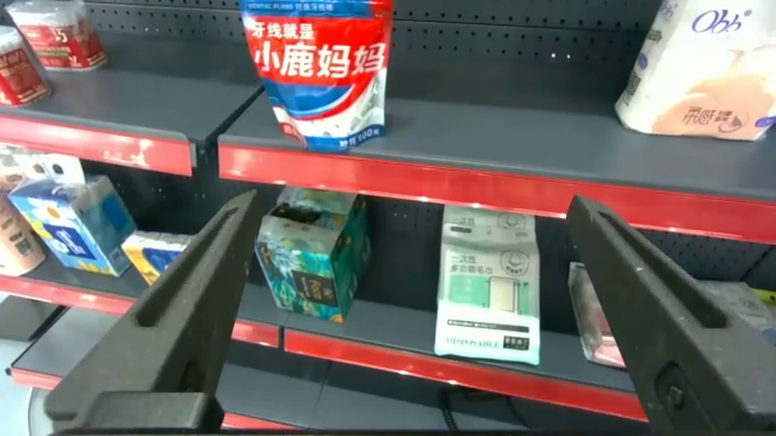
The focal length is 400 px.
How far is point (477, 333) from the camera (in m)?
0.694
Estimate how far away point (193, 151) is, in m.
0.489
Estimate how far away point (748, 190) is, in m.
0.367
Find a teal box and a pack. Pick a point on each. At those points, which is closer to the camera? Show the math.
Teal box: at (76, 213), depth ≈ 81.6 cm
Pack: at (319, 40), depth ≈ 38.1 cm
Comparison: 38.1 < 81.6
Answer: pack
